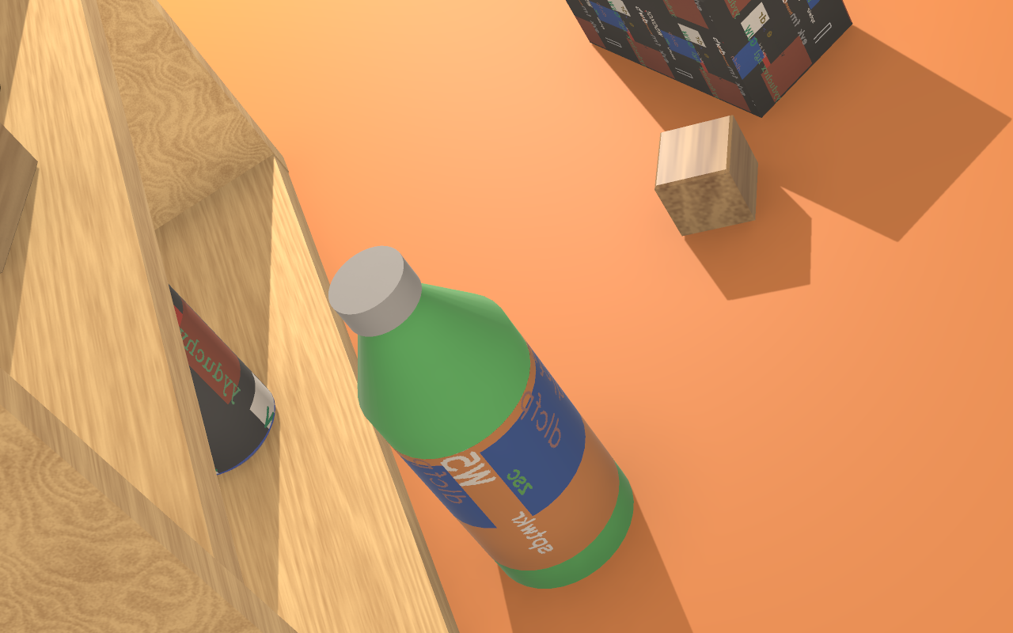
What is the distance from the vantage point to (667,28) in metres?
0.784

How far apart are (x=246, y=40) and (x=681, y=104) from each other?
0.336m

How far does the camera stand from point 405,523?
0.708m

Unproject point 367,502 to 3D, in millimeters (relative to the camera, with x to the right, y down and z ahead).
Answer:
(-60, 80, 726)

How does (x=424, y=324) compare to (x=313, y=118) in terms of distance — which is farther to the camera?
(x=313, y=118)

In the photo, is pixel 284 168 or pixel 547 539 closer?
pixel 547 539

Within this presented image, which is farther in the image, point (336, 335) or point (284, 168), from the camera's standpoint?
point (284, 168)

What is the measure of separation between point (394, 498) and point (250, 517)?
2.97 inches

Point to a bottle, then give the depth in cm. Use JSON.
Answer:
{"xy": [482, 422], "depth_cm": 59.8}

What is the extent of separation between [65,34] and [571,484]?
278 millimetres

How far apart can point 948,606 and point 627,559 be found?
0.428 feet

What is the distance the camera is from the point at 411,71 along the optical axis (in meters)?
0.936

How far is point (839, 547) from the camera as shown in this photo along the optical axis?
2.045ft

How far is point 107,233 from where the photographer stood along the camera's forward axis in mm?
586

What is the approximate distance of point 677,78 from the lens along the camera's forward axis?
82.4 centimetres

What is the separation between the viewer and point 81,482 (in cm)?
41.0

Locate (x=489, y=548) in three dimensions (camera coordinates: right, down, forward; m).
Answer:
(-0.007, 0.091, 0.661)

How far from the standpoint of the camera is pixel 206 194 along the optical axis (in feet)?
3.028
